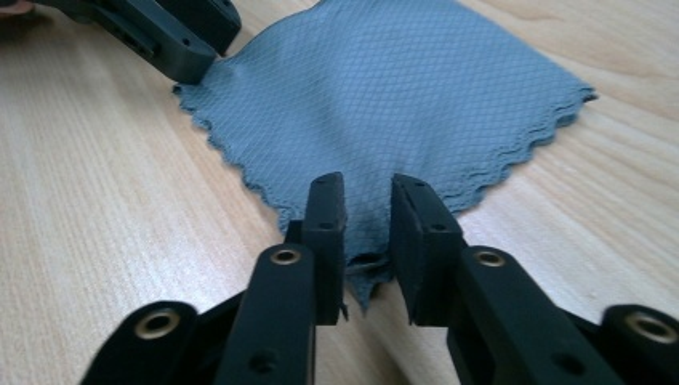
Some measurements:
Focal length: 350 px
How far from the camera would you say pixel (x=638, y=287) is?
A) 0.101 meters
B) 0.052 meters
A) 0.101 meters
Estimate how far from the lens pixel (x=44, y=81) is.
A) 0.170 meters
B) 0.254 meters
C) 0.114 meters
A) 0.170 meters
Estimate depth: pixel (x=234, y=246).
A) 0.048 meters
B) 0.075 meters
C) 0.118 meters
C) 0.118 meters
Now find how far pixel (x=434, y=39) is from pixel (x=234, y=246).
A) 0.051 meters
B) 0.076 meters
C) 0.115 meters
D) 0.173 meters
C) 0.115 meters
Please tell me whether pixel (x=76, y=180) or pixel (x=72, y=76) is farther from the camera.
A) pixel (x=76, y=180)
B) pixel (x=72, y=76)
B) pixel (x=72, y=76)
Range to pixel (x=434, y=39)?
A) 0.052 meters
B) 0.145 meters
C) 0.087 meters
B) 0.145 meters
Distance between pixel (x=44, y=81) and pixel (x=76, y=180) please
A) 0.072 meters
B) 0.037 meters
A) 0.072 meters
